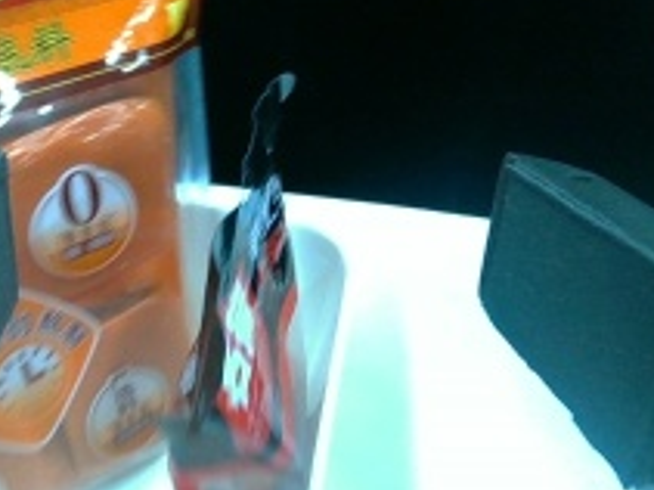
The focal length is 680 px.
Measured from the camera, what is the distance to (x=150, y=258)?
22.5cm

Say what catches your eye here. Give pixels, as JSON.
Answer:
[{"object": "sachet", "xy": [243, 317]}]

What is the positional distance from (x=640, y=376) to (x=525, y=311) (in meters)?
0.020

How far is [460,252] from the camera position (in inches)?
15.85

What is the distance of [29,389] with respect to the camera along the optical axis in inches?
8.06

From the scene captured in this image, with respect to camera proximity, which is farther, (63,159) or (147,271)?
(147,271)

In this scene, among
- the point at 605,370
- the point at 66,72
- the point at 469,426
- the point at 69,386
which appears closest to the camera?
the point at 605,370

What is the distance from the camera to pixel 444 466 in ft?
0.961

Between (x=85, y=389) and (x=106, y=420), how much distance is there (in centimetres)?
1.8

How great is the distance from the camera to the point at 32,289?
19.4 cm

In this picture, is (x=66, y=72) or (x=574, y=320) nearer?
(x=574, y=320)

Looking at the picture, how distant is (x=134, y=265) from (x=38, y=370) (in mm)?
46

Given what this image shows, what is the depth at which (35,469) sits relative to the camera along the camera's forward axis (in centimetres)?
21.6

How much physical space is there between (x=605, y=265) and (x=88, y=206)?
0.503 ft

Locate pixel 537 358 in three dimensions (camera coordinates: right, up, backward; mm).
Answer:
(29, -16, -100)

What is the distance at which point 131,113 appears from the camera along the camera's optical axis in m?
0.197

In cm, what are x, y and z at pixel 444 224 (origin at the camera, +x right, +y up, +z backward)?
(6.8, 1.2, -42.1)

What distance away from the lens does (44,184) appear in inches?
7.27
